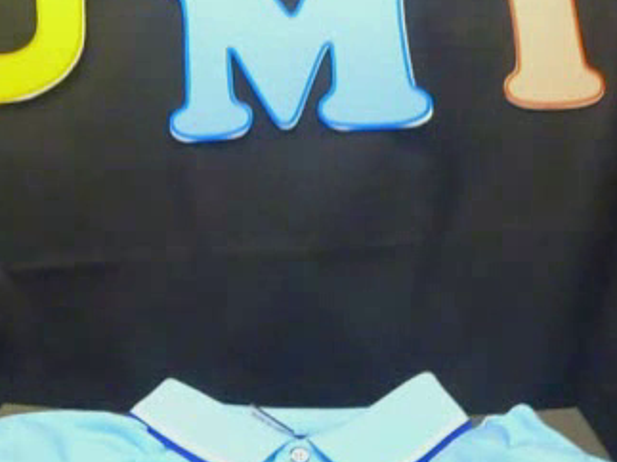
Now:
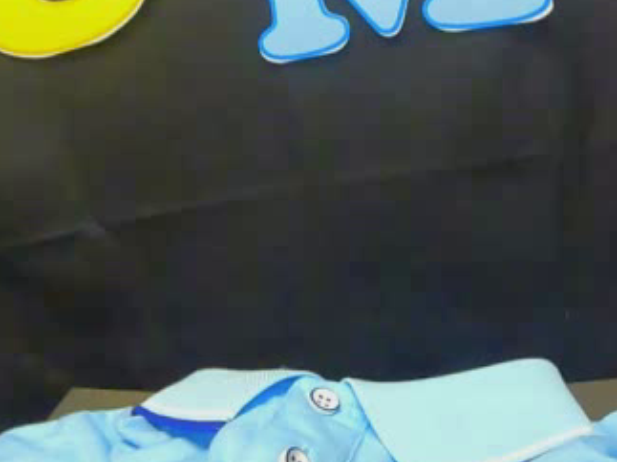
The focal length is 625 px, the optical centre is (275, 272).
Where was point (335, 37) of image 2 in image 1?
[238, 123]
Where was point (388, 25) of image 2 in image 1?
[286, 118]
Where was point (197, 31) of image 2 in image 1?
[117, 101]
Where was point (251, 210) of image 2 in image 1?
[138, 270]
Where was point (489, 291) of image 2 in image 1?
[347, 358]
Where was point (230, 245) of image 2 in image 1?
[115, 300]
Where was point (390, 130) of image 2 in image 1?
[273, 210]
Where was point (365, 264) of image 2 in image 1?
[237, 327]
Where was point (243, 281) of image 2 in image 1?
[123, 334]
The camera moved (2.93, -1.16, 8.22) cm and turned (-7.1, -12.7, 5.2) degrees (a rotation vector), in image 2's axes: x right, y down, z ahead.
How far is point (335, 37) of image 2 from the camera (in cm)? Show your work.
Same point in image 1: (238, 123)
Lens distortion: too large to triangulate
Depth ≈ 68.9 cm
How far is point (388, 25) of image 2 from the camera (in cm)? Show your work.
Same point in image 1: (286, 118)
Lens distortion: too large to triangulate
Depth ≈ 66.7 cm
